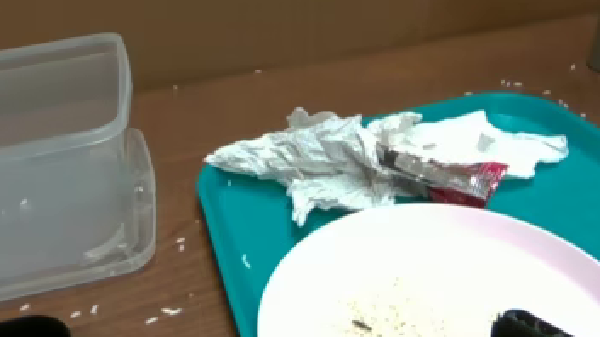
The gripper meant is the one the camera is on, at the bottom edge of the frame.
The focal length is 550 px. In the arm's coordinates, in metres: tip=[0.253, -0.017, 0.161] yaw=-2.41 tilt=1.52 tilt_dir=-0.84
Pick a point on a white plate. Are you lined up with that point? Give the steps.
White plate: at (466, 251)
Where the gripper would land if lowered vertically: below the picture
Gap right in the picture ≈ 0.125 m
Gap up in the picture ≈ 0.182 m
Picture right, in the arm's axes = (cos(yaw), sin(yaw)) = (cos(-2.41), sin(-2.41)) = (-0.744, -0.668)
Picture up, in the arm's axes = (-sin(yaw), cos(yaw)) = (0.668, -0.744)
Move = gap right × picture right + gap up × picture up = 0.125 × (-0.744, -0.668) + 0.182 × (0.668, -0.744) = (0.029, -0.219) m
New position = tip + move = (0.253, -0.017) + (0.029, -0.219) = (0.282, -0.236) m
Distance to move = √(0.029² + (-0.219)²) = 0.221 m
Lined up (within 0.02 m)? 0.221 ≥ 0.02, so no
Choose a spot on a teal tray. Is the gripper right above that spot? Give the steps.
Teal tray: at (594, 196)
Where the gripper would land if lowered vertically: below the picture
Gap right in the picture ≈ 0.231 m
Gap up in the picture ≈ 0.236 m
Picture right, in the arm's axes = (cos(yaw), sin(yaw)) = (cos(-2.41), sin(-2.41)) = (-0.744, -0.668)
Picture up, in the arm's axes = (-sin(yaw), cos(yaw)) = (0.668, -0.744)
Move = gap right × picture right + gap up × picture up = 0.231 × (-0.744, -0.668) + 0.236 × (0.668, -0.744) = (-0.014, -0.330) m
New position = tip + move = (0.253, -0.017) + (-0.014, -0.330) = (0.239, -0.347) m
Distance to move = √((-0.014)² + (-0.330)²) = 0.330 m
Lined up (within 0.02 m)? 0.330 ≥ 0.02, so no
